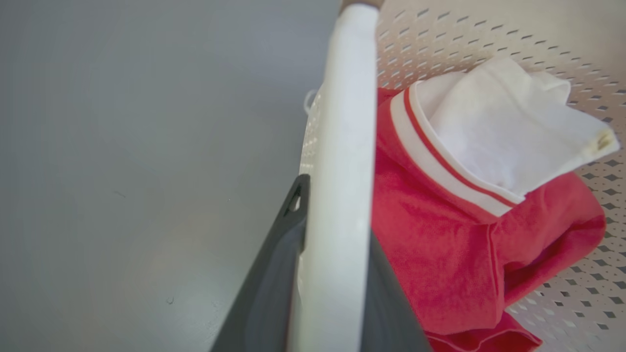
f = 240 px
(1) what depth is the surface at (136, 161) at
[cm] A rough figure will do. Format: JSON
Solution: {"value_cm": 29}
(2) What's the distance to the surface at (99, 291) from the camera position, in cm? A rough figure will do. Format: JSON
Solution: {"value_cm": 27}
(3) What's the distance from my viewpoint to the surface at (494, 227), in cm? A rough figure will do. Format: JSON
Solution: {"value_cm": 14}
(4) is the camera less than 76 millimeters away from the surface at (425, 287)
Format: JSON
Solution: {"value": false}
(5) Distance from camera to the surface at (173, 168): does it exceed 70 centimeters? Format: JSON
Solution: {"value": false}
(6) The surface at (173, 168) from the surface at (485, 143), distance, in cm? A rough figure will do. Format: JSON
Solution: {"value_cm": 32}
